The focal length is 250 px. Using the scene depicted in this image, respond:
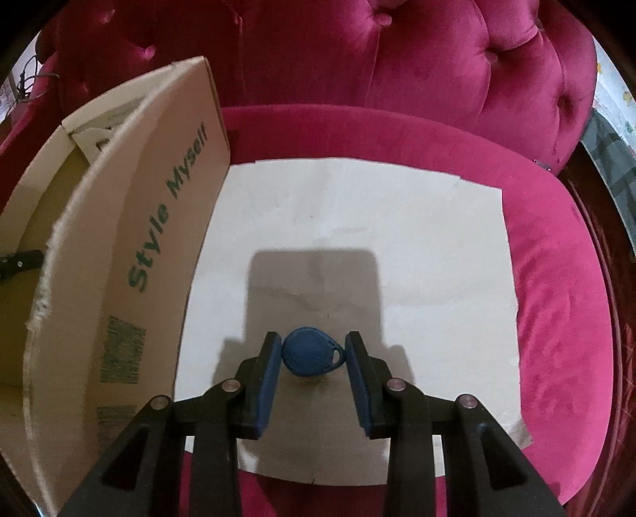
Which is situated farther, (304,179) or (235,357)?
(304,179)

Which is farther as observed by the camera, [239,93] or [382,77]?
[239,93]

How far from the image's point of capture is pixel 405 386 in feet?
0.24

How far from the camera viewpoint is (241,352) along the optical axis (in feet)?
0.49

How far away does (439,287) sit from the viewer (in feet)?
0.55

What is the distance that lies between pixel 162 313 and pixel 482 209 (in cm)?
27.8

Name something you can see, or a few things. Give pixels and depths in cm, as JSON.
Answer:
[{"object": "blue key fob", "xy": [310, 356], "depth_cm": 11.7}]

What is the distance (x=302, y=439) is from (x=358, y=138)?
0.915 ft

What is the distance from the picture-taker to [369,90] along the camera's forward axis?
266 millimetres

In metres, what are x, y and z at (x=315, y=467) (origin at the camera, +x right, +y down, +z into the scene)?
(0.001, 0.119, 0.117)

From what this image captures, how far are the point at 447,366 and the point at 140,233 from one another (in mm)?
205

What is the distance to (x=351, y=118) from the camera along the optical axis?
0.26 metres

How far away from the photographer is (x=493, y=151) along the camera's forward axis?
253mm

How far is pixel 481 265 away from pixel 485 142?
0.798 ft

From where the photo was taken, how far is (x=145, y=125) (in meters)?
0.09

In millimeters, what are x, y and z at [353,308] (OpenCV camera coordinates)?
(27, 22, 161)

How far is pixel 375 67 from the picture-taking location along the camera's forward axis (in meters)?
0.23

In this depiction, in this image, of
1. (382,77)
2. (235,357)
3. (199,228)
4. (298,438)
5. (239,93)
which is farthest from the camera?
(239,93)
